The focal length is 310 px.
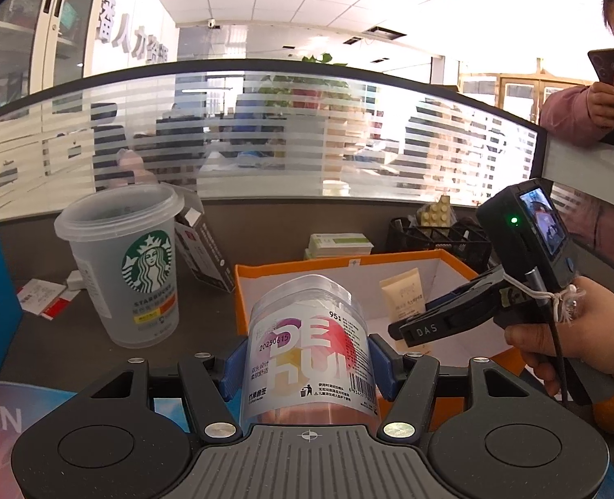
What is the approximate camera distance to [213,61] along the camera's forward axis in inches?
14.41

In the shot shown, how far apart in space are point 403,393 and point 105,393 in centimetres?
8.7

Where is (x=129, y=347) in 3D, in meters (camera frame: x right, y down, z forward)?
(-0.224, 0.120, 0.322)

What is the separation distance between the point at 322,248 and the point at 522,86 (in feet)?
16.118

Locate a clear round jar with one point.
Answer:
(310, 345)

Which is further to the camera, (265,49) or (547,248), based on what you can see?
(265,49)

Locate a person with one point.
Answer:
(588,104)

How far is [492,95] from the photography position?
372.7cm

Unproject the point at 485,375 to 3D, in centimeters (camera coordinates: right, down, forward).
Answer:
(5.7, 3.9, 7.9)

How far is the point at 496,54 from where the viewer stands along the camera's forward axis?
3.329 metres

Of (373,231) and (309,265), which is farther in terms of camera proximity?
(373,231)

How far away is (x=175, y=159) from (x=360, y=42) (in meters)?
5.307

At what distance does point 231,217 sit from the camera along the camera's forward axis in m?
0.467

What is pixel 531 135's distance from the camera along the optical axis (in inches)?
20.29

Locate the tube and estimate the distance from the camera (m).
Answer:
(404,296), 0.297 m

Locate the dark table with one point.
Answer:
(53, 349)

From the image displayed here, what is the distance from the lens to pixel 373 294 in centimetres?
38.6

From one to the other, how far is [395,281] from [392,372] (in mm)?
213

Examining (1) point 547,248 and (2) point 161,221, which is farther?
(2) point 161,221

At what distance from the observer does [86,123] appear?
0.354 m

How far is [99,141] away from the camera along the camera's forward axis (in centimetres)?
37.3
